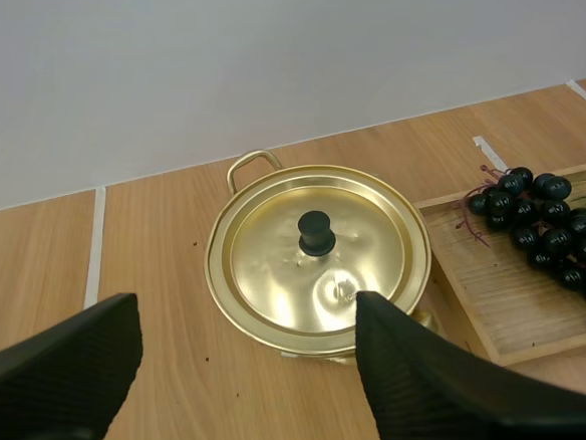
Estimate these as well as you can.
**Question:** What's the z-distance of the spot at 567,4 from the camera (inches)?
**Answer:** 16.5 in

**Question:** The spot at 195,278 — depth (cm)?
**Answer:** 38.0 cm

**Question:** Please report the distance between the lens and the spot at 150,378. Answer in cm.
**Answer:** 32.4 cm

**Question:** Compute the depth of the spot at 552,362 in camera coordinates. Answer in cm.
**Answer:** 30.4 cm

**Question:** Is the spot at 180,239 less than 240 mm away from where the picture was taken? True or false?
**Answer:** false

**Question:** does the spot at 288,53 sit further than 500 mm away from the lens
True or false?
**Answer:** false

